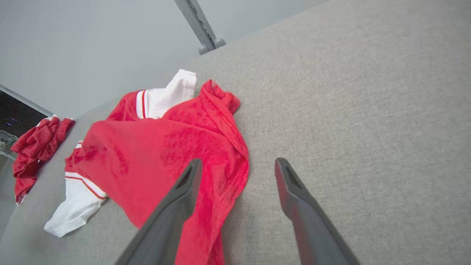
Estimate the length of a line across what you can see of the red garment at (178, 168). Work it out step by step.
True size ≈ 20.5 cm
Edges: (133, 224), (236, 97)
Size in the image = √((236 - 133)² + (224 - 97)²) = 164 px
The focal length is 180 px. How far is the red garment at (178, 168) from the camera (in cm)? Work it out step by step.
Depth = focal length × true size / size in the image = 180 × 20.5 / 164 = 22.5 cm
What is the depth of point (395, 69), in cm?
19.8
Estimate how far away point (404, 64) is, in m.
0.196
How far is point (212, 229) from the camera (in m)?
0.177
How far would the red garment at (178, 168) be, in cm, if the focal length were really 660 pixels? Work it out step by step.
Depth = focal length × true size / size in the image = 660 × 20.5 / 164 = 82.5 cm
